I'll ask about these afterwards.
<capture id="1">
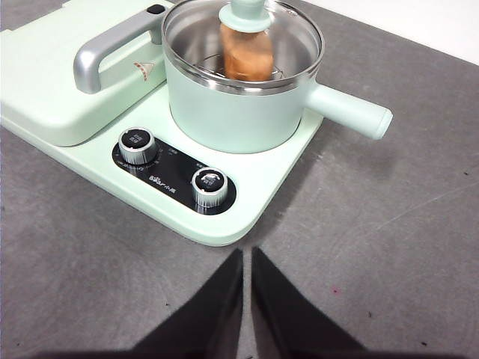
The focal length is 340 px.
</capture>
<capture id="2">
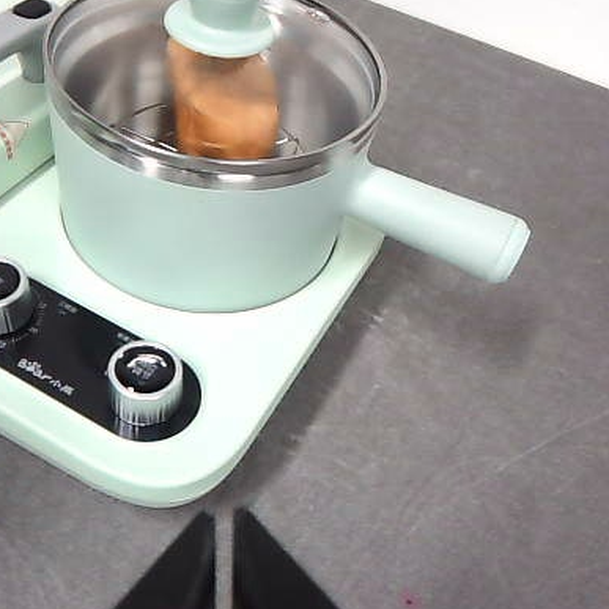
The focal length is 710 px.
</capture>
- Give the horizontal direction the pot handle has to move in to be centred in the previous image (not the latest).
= left
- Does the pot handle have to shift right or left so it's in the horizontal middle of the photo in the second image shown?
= left
